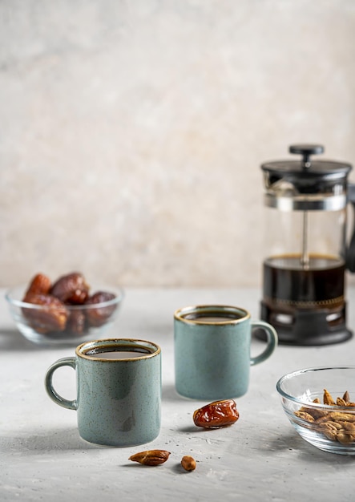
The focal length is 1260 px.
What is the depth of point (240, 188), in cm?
174.2
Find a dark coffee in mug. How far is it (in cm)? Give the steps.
Location: (118, 352)
Edges: (83, 353), (151, 351)
Size in the image = sqrt((151 - 83)^2 + (353 - 351)^2) = 68 px
Actual size: about 6.1 cm
Depth = focal length * actual size / size in the image = 1260 * 6.1 / 68 = 113.0 cm
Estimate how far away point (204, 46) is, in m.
1.69
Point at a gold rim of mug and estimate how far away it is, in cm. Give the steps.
Location: (115, 340)
Edges: (75, 350), (160, 349)
Size in the image = sqrt((160 - 75)^2 + (350 - 349)^2) = 85 px
Actual size: about 7.7 cm
Depth = focal length * actual size / size in the image = 1260 * 7.7 / 85 = 114.1 cm
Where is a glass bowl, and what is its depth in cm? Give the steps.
Location: (66, 317)
Edges: (13, 318), (116, 317)
Size in the image = sqrt((116 - 13)^2 + (318 - 317)^2) = 103 px
Actual size: about 11.4 cm
Depth = focal length * actual size / size in the image = 1260 * 11.4 / 103 = 139.5 cm
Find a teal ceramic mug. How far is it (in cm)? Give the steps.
Location: (114, 390)
Edges: (93, 341), (137, 444)
Size in the image = sqrt((137 - 93)^2 + (444 - 341)^2) = 112 px
Actual size: about 9.8 cm
Depth = focal length * actual size / size in the image = 1260 * 9.8 / 112 = 110.2 cm
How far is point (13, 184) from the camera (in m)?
1.73
